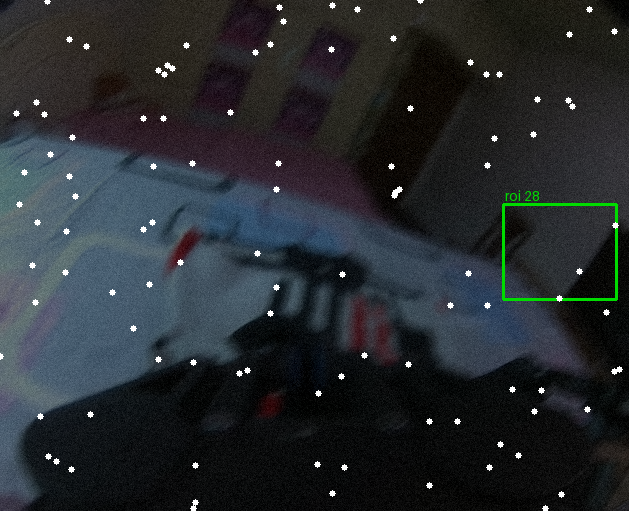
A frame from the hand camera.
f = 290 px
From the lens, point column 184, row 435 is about 0.05 metres away.
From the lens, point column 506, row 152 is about 2.21 metres away.
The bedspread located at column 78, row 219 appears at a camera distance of 0.31 metres.
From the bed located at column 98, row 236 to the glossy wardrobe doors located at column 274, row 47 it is 2.33 metres.
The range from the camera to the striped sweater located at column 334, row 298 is 0.38 metres.
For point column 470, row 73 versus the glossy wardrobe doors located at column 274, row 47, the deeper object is point column 470, row 73.
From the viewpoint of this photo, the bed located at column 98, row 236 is 0.31 metres away.
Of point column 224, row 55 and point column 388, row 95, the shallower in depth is point column 224, row 55.
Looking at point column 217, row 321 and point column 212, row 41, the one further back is point column 212, row 41.
